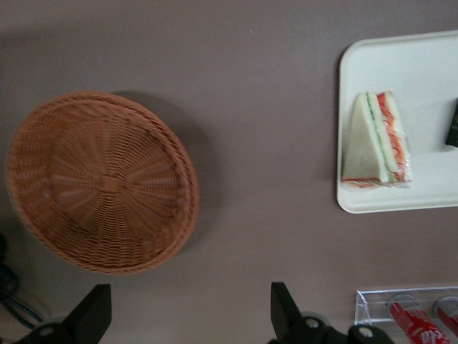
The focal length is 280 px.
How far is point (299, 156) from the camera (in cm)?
44.9
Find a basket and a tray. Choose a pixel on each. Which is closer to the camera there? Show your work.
Basket: at (102, 180), depth: about 45.7 cm
Tray: at (416, 67), depth: about 40.1 cm
Compare the depths: 40.1 < 45.7
Closer to the camera: tray
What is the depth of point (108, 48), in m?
0.408
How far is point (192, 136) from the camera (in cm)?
44.3
